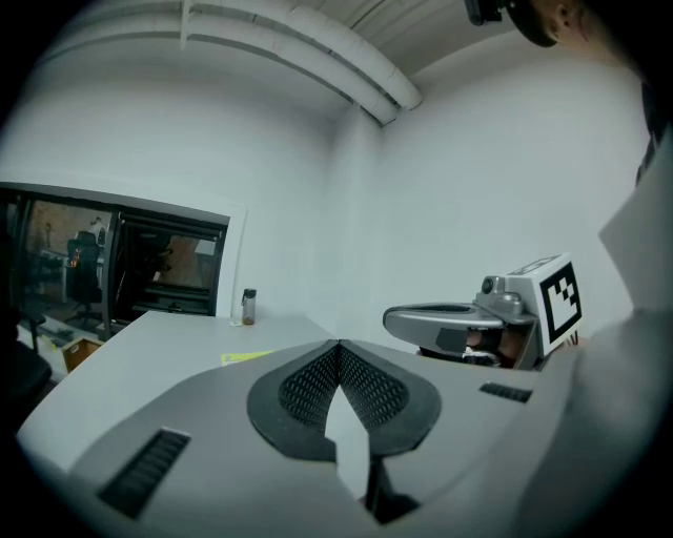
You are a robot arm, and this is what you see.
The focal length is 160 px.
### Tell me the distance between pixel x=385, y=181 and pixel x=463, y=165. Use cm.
About 52.0 centimeters

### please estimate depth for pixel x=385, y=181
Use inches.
About 39.9 inches

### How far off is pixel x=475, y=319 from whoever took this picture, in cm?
About 10.0 centimeters

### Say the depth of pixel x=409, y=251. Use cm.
About 82.7 centimeters

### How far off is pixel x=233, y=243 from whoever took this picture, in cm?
About 85.1 centimeters

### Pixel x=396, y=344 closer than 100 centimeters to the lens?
Yes

